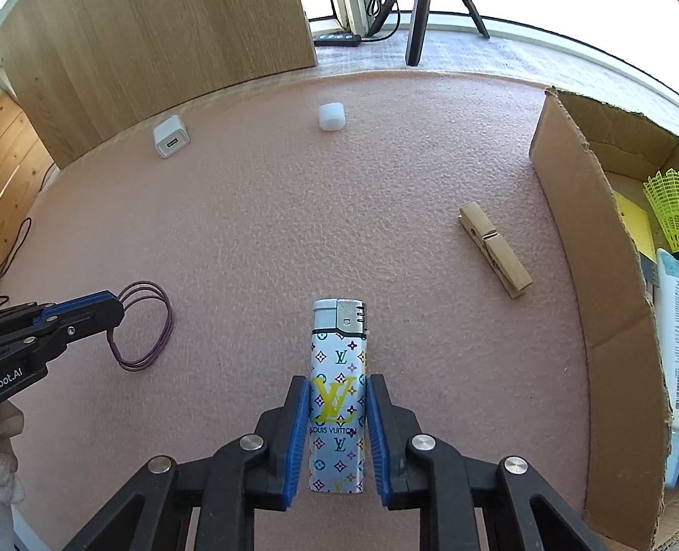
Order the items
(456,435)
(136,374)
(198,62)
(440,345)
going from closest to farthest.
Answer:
1. (456,435)
2. (440,345)
3. (136,374)
4. (198,62)

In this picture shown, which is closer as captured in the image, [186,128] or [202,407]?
[202,407]

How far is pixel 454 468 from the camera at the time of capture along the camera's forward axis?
0.200 feet

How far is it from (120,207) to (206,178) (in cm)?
11.7

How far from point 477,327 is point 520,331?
0.082 feet

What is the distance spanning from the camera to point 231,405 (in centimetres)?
14.9

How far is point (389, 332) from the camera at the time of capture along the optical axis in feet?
0.501

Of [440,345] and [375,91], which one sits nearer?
[440,345]

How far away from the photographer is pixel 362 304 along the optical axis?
5.17 inches

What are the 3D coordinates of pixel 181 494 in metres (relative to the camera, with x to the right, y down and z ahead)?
(-0.040, 0.054, 0.055)

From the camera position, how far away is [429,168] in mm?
198

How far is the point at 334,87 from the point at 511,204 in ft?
0.686

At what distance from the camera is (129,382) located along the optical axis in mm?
165

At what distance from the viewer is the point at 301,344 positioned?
0.158 m

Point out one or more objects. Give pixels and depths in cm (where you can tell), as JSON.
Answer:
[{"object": "pink mat", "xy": [261, 211], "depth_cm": 20.6}, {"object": "white USB charger", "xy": [171, 137], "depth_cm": 26.1}, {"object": "open cardboard box", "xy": [582, 239], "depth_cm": 12.7}, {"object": "bands", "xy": [168, 319]}, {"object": "small white cap", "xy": [331, 116], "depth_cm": 22.7}, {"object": "wooden clothespin", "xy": [496, 257], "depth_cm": 14.8}]

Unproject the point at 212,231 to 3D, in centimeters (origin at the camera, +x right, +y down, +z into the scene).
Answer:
(-9.1, -3.4, 20.7)

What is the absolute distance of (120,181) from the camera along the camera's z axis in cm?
28.4

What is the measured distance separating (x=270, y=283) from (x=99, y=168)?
388 mm
